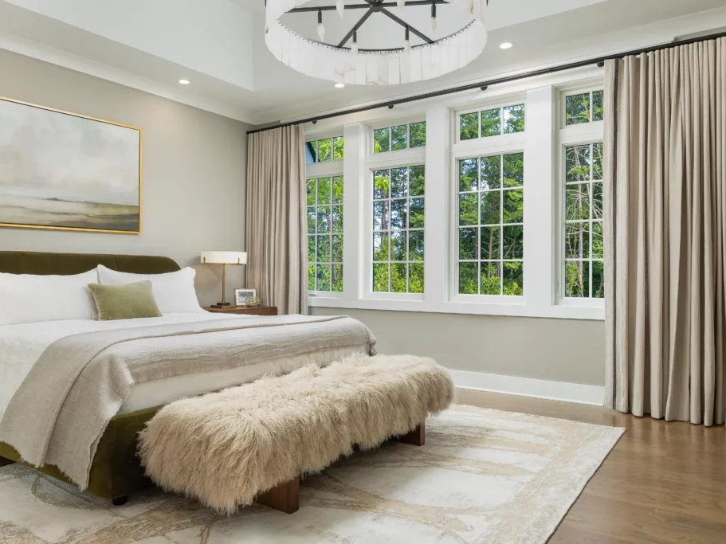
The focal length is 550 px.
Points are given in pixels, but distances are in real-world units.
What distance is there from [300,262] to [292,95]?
5.16 feet

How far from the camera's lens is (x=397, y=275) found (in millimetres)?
5045

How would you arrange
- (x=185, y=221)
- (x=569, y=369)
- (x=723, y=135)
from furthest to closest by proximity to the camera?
1. (x=185, y=221)
2. (x=569, y=369)
3. (x=723, y=135)

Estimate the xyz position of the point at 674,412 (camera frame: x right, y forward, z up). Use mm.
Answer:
(2003, 3525, -901)

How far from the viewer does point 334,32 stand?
4.53 meters

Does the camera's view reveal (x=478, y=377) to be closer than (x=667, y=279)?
No

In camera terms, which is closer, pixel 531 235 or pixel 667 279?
pixel 667 279

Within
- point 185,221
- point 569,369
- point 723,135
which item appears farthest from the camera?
point 185,221

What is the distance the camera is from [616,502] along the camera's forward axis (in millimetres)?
2247

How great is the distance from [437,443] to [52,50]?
3.86m

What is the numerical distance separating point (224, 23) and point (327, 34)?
928 millimetres

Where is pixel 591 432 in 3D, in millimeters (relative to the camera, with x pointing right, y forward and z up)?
(1342, 3216, -945)

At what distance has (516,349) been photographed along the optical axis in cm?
429

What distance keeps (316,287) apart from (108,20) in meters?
2.93

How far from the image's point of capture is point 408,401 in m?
2.69

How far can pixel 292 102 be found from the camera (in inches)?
209

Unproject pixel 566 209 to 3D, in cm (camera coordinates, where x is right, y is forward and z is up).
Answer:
(156, 421, 48)

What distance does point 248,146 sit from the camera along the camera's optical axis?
572 cm

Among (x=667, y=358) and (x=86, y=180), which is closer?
(x=667, y=358)

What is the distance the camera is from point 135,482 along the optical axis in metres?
2.19

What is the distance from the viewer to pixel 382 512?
2.13 metres

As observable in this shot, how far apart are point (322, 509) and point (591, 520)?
3.39 feet

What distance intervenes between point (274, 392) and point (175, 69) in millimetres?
3242
